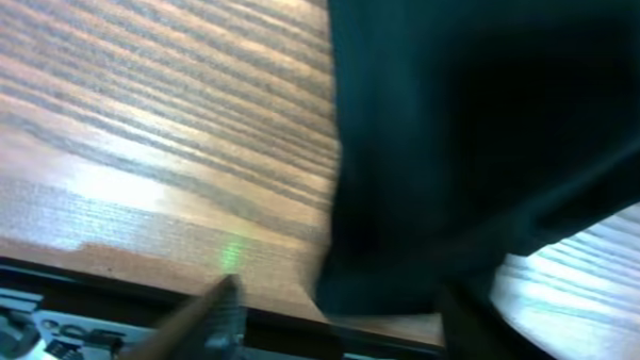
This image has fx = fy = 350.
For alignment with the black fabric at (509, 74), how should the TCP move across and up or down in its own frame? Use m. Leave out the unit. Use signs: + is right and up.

[+0.058, +0.050]

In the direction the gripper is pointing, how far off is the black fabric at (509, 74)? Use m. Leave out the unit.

0.049

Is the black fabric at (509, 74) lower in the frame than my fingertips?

no

